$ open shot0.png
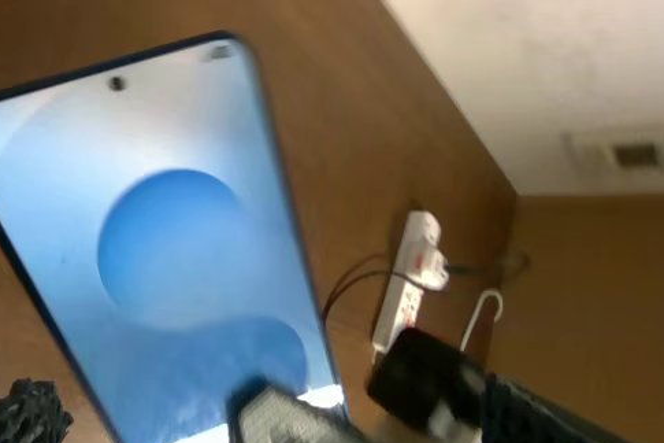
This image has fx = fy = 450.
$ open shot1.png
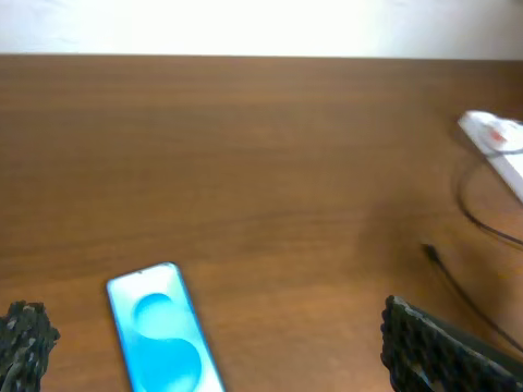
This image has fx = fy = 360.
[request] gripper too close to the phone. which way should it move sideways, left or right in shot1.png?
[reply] right
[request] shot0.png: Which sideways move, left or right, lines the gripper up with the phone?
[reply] left
